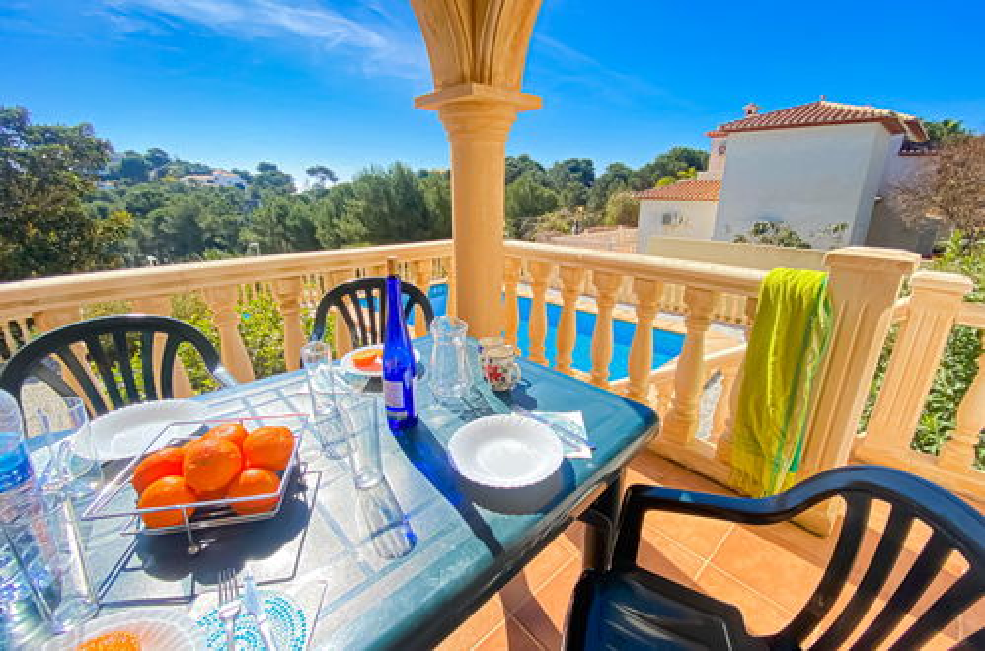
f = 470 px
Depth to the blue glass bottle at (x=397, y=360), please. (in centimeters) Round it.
82
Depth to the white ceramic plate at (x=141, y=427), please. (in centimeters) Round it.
83
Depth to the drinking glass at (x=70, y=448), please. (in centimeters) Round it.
65
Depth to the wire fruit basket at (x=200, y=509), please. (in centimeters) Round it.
61
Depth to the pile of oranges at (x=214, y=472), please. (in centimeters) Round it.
61
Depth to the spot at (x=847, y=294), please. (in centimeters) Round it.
115
